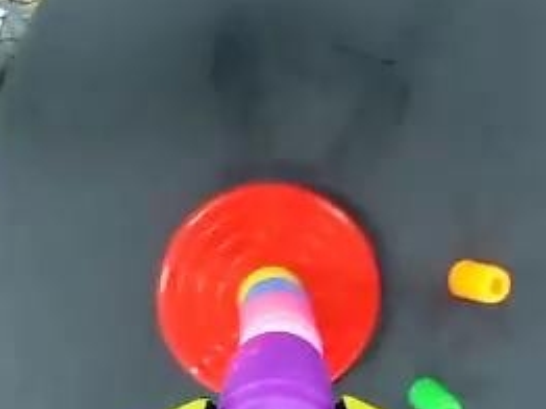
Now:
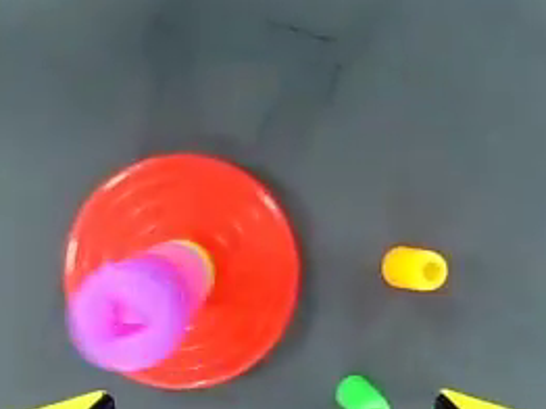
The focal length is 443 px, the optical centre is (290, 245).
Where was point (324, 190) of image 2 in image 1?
[395, 212]
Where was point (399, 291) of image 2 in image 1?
[464, 301]
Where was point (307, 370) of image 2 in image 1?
[383, 373]
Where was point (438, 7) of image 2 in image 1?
[488, 27]
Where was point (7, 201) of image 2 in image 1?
[84, 234]
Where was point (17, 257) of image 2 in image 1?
[100, 289]
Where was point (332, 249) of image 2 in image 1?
[404, 266]
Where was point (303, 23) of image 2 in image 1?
[366, 49]
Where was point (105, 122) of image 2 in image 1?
[181, 152]
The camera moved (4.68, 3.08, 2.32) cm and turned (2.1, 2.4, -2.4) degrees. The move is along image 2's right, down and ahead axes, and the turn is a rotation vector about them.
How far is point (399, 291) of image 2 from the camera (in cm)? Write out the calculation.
Same point in image 1: (464, 301)
Lens distortion: too large to triangulate
Depth by eye ~ 34.9 cm
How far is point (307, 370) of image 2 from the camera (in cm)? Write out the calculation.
Same point in image 1: (383, 373)
Lens distortion: too large to triangulate
Depth by eye ~ 34.0 cm
